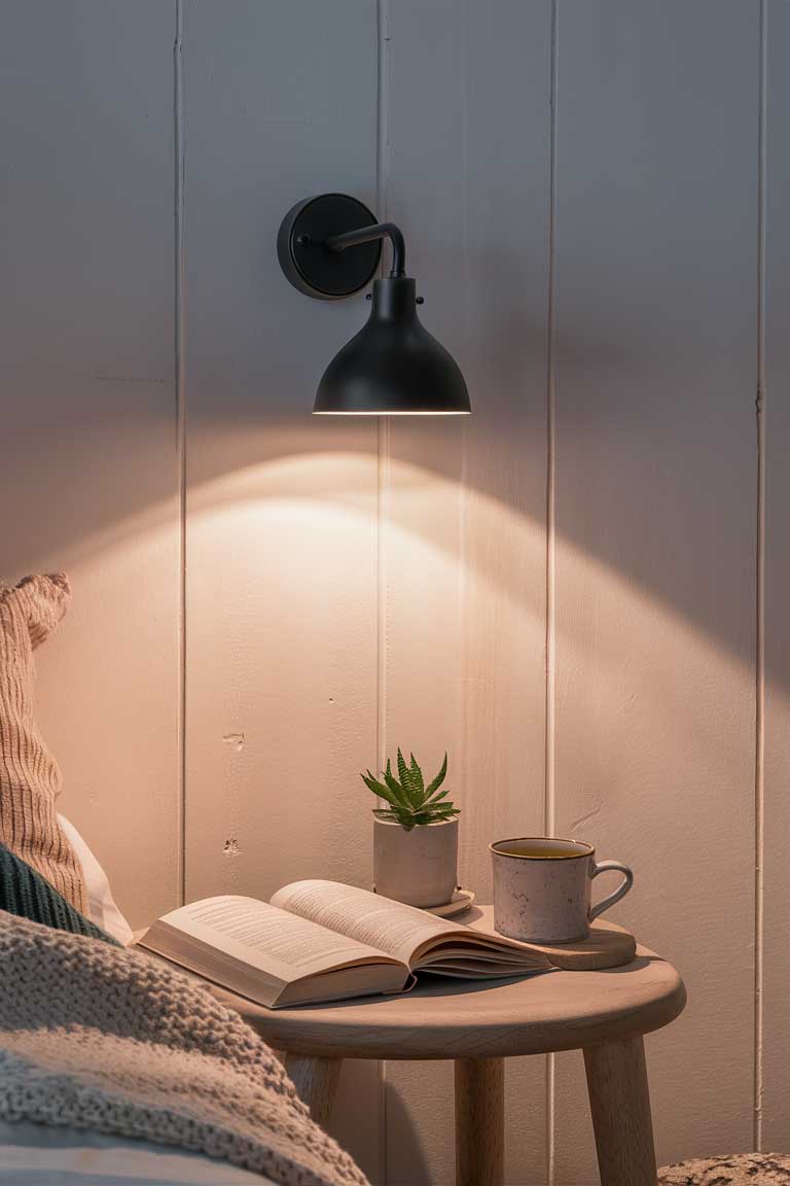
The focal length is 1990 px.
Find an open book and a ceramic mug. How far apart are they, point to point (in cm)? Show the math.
Open book: pixel (326, 945), depth ≈ 153.6 cm
Ceramic mug: pixel (548, 888), depth ≈ 161.7 cm
Difference in the image plane ≈ 18.1 cm
Depth difference = 161.7 - 153.6 = 8.1 cm
Total distance = √(difference in the image plane² + depth difference²) = √(18.1² + 8.1²) = 19.8 cm
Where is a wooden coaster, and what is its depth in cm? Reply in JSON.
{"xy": [572, 953], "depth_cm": 159.9}
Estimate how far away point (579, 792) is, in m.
1.88
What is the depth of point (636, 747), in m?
1.89
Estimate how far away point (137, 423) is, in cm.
175.7
